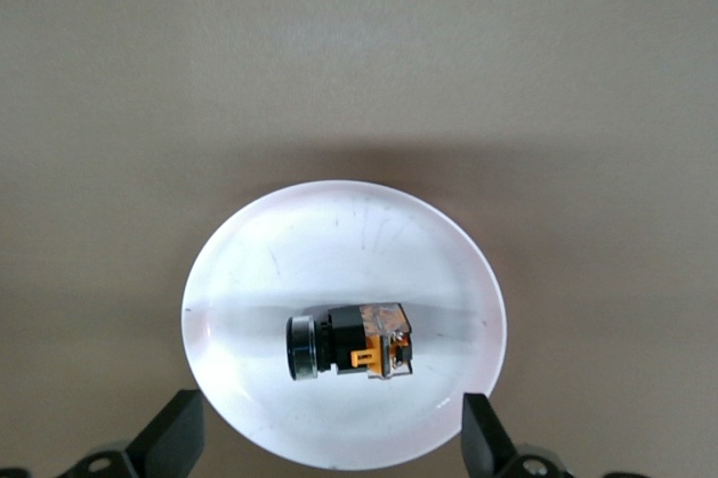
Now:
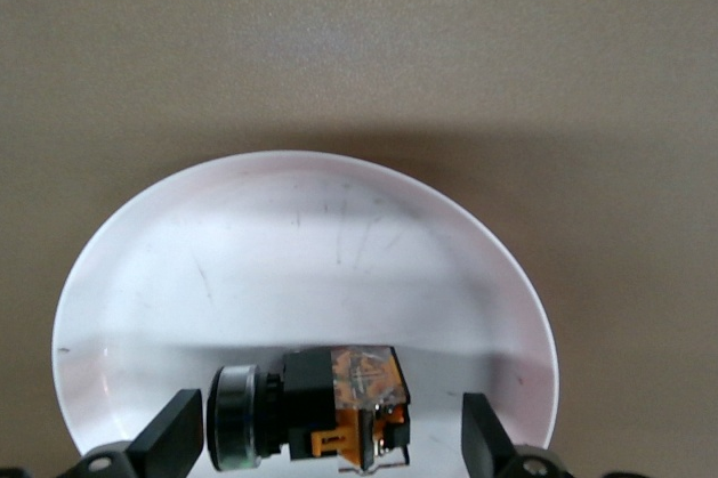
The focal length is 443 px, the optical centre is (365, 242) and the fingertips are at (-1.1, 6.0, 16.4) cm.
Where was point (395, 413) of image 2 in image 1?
[402, 339]
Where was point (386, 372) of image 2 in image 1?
[396, 317]
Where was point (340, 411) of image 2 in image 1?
[368, 338]
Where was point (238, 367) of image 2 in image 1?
[301, 317]
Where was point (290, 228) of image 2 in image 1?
[331, 227]
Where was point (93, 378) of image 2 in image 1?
[202, 328]
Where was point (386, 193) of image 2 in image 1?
[393, 203]
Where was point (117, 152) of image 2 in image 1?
[219, 181]
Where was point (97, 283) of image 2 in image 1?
[209, 266]
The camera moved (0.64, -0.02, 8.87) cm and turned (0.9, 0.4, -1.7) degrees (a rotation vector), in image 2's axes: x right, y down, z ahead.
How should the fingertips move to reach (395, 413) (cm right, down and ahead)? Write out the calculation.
Match in image 1: (402, 339)
Lens distortion: small
With the camera's turn undone = (402, 339) rotated by (-0.9, -0.4, 1.7) degrees = (396, 347)
Parallax in y = 347 − 413 = -66 px
Pixels from centre = 347 − 242 = 105 px
Depth = (focal length × move down − pixels from centre × move ahead) / parallax = (443 × (-0.02) − 105 × 8.87) / (-66) = (-8.86 − 931.35) / (-66) = -940.21 / (-66) = 14.2 cm
Right of the camera = (x − centre x) × depth / focal length = (395 − 365) × 14.2 / 443 = 1.0 cm
Down from the camera = (y − centre y) × depth / focal length = (413 − 242) × 14.2 / 443 = 5.5 cm
From the fingertips = (right, down, depth) − fingertips = (1.0, 5.5, 14.2) − (-1.1, 6.0, 16.4) = (2.1, -0.5, -2.2) cm
Would the fingertips close on that exact spot? maybe
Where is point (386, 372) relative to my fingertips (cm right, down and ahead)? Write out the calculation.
Match in image 1: (396, 317)
Lens distortion: small
With the camera's turn undone = (396, 317) rotated by (-0.9, -0.4, 1.7) degrees = (391, 325)
Parallax in y = 325 − 372 = -47 px
Pixels from centre = 325 − 242 = 83 px
Depth = (focal length × move down − pixels from centre × move ahead) / parallax = (443 × (-0.02) − 83 × 8.87) / (-47) = (-8.86 − 736.21) / (-47) = -745.07 / (-47) = 15.9 cm
Right of the camera = (x − centre x) × depth / focal length = (386 − 365) × 15.9 / 443 = 0.8 cm
Down from the camera = (y − centre y) × depth / focal length = (372 − 242) × 15.9 / 443 = 4.7 cm
From the fingertips = (right, down, depth) − fingertips = (0.8, 4.7, 15.9) − (-1.1, 6.0, 16.4) = (1.9, -1.3, -0.5) cm
Would the fingertips close on that exact spot? maybe
